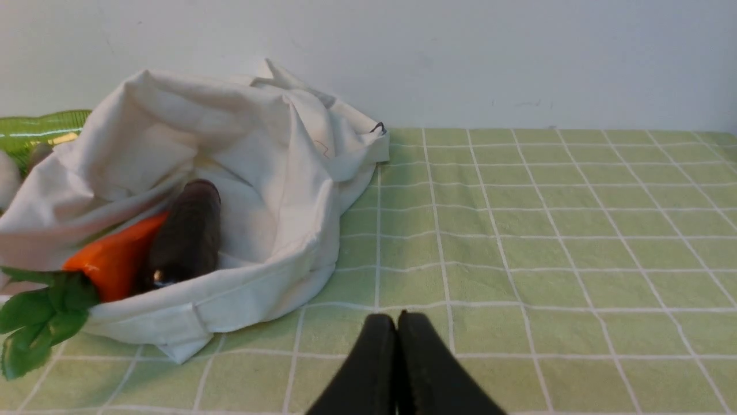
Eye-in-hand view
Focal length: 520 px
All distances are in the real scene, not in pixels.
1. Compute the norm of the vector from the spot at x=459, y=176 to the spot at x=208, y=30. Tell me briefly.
That's roughly 28.4 centimetres.
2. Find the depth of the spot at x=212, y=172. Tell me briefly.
I'd say 42.6 centimetres.
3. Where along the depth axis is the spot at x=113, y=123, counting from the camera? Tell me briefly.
About 34.6 centimetres from the camera.
